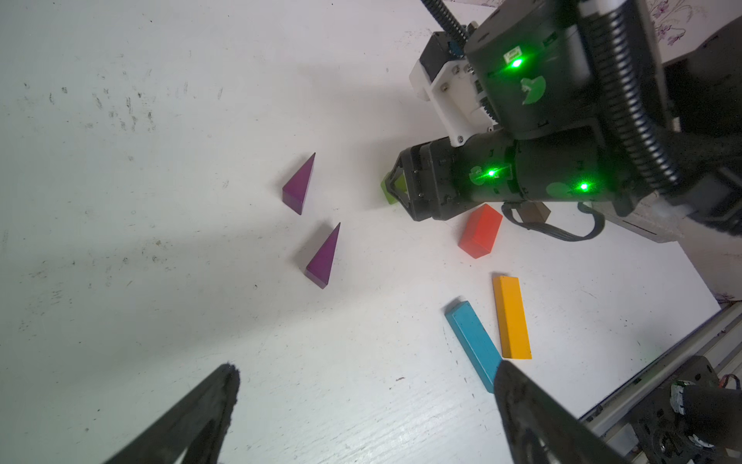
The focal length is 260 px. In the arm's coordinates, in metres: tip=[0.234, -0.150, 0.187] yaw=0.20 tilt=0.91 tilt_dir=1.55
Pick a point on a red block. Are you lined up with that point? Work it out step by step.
Red block: at (483, 226)
Spot straight below the gripper: (317, 359)
Error right in the picture ≈ 0.195 m
Error up in the picture ≈ 0.142 m
Picture right, in the arm's axes = (cos(yaw), sin(yaw)) = (cos(0.20), sin(0.20)) = (0.980, 0.199)
Picture up, in the arm's axes = (-sin(yaw), cos(yaw)) = (-0.199, 0.980)
Move = error right · picture right + error up · picture up = 0.195 · (0.980, 0.199) + 0.142 · (-0.199, 0.980) = (0.163, 0.178) m
Goal = tip + move = (0.234, -0.150) + (0.163, 0.178) = (0.397, 0.028) m
Length of the move = √(0.163² + 0.178²) = 0.241 m
Lined up (within 0.02 m)? 0.241 ≥ 0.02, so no
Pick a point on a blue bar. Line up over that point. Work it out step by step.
Blue bar: at (483, 353)
Spot straight below the gripper: (317, 359)
Error right in the picture ≈ 0.179 m
Error up in the picture ≈ 0.004 m
Picture right, in the arm's axes = (cos(yaw), sin(yaw)) = (cos(0.20), sin(0.20)) = (0.980, 0.199)
Picture up, in the arm's axes = (-sin(yaw), cos(yaw)) = (-0.199, 0.980)
Move = error right · picture right + error up · picture up = 0.179 · (0.980, 0.199) + 0.004 · (-0.199, 0.980) = (0.175, 0.040) m
Goal = tip + move = (0.234, -0.150) + (0.175, 0.040) = (0.409, -0.110) m
Length of the move = √(0.175² + 0.040²) = 0.180 m
Lined up before moving (within 0.02 m)? 0.180 ≥ 0.02, so no
